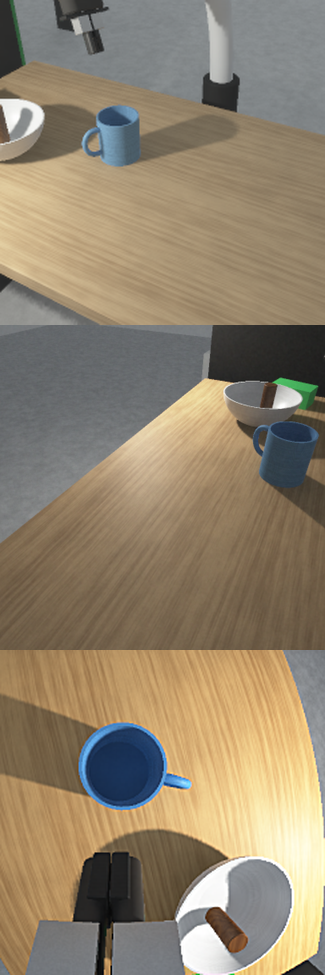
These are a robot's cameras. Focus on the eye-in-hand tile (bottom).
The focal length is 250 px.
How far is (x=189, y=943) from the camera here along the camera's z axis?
1.050 ft

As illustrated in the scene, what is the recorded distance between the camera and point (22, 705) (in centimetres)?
26.7

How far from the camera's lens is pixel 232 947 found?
27.0cm

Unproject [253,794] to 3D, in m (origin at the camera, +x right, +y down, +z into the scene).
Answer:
(0.132, -0.026, 0.347)

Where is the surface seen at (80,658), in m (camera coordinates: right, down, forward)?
(-0.102, -0.205, 0.277)

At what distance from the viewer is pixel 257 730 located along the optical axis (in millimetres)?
339

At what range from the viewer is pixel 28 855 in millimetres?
289

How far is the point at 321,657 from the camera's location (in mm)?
1196

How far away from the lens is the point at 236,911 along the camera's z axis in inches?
14.11

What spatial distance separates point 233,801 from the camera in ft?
1.119

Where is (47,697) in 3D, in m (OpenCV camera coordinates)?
(-0.143, -0.149, 0.274)

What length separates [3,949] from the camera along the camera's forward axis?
11.47 inches
